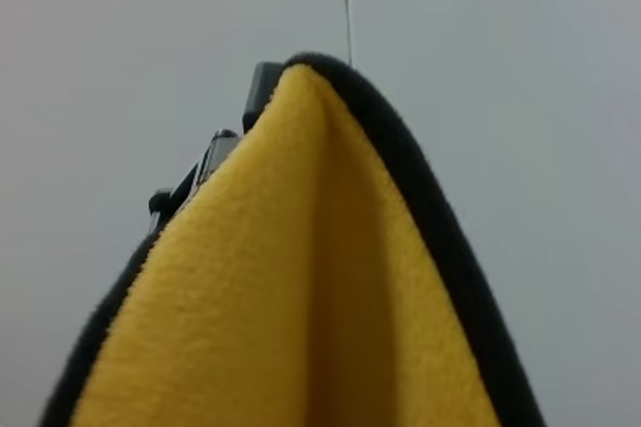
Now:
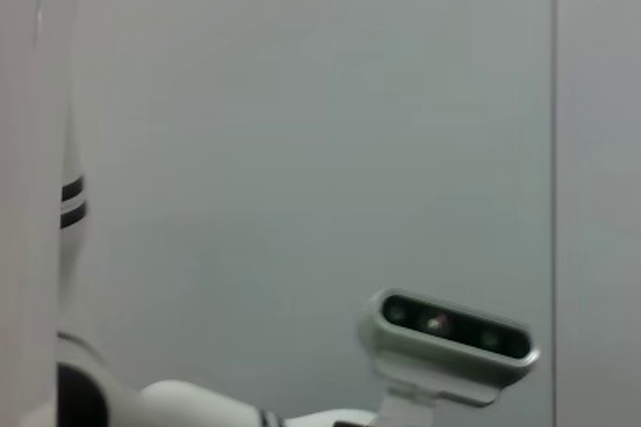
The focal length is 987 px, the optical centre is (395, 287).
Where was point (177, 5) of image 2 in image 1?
out of view
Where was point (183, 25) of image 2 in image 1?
out of view
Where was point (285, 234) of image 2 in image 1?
[60, 349]
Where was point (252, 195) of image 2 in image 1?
[23, 307]
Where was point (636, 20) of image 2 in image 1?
[435, 122]
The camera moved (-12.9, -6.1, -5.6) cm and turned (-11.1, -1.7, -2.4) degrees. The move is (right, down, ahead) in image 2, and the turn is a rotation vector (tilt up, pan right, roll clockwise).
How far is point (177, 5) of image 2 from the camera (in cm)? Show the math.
Match in image 1: out of view, so can't triangulate
Depth ~ 73.6 cm
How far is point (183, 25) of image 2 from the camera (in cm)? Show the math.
Match in image 1: out of view, so can't triangulate
Depth ~ 73.7 cm
